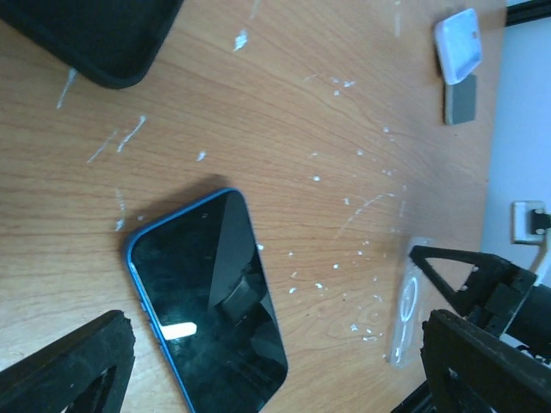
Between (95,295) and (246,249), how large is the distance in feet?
0.263

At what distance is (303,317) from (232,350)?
0.258ft

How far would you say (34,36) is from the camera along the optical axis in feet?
0.382

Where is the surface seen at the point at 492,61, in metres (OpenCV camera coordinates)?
(0.424, -0.281, 0.641)

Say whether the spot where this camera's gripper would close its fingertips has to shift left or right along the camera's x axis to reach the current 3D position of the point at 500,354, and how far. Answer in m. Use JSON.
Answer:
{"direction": "right", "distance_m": 0.043}

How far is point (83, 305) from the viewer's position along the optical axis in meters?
0.140

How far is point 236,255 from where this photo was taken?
0.187 meters

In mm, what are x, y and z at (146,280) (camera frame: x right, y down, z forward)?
(-56, 32, 150)

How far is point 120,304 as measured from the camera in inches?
5.95

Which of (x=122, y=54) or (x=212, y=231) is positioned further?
(x=212, y=231)

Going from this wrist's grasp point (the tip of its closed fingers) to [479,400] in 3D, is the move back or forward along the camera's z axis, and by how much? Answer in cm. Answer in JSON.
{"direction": "back", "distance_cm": 2.0}

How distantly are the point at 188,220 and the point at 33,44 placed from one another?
0.090m

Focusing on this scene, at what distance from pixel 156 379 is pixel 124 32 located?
16.2cm

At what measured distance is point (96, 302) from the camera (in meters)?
0.144

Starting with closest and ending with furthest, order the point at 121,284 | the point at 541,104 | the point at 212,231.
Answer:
the point at 121,284 < the point at 212,231 < the point at 541,104

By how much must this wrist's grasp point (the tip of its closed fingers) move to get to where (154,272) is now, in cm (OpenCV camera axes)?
(-5.5, -0.6, 5.7)

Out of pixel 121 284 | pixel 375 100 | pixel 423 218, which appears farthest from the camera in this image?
pixel 423 218

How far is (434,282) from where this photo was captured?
0.344 meters

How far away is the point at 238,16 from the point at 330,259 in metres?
0.186

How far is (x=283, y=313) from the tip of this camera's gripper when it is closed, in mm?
149

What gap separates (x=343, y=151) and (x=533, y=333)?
0.227 metres

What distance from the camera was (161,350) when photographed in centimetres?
16.9

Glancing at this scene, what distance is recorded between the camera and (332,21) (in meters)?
0.252

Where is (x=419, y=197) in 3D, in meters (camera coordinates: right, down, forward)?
(0.180, -0.012, 0.412)

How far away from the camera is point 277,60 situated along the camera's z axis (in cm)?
21.2

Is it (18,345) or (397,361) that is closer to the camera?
(18,345)
